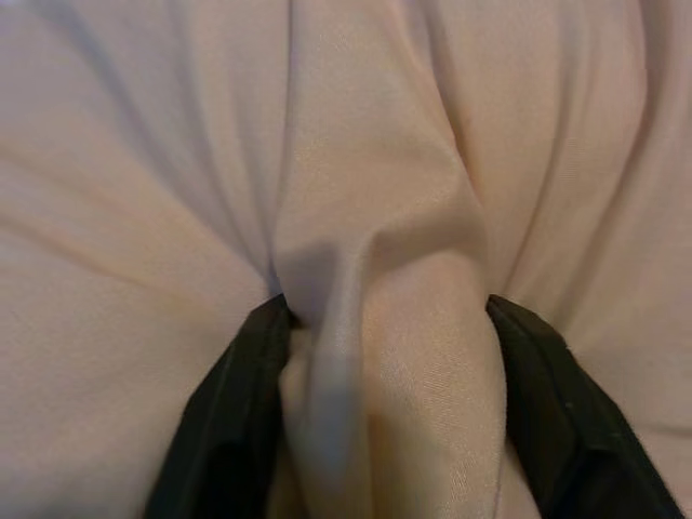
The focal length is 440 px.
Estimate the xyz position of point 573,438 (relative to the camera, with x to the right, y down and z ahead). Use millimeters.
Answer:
(35, 28, 66)

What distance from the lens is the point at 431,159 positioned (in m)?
0.090

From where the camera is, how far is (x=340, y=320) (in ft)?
0.248

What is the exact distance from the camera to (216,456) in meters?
0.063

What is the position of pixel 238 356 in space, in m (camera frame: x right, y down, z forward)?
(-0.018, 0.018, 0.076)

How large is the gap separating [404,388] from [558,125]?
0.073 metres

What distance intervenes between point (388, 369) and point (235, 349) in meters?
0.027

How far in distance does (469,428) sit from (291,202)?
54 mm

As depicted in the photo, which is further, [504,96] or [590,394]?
[504,96]

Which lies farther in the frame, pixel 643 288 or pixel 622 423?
pixel 643 288

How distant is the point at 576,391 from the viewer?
2.80 inches

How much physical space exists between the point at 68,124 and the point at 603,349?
14.0 centimetres

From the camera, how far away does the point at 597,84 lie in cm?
10.4

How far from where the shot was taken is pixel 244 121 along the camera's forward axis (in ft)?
0.335

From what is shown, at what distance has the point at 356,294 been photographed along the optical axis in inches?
3.03

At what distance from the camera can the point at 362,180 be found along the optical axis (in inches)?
3.50

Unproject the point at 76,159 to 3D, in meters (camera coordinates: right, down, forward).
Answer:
(-0.067, -0.024, 0.108)

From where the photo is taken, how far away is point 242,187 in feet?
0.333

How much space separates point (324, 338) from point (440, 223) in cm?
3.2

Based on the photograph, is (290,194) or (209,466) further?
(290,194)

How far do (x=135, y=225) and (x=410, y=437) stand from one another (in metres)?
0.075
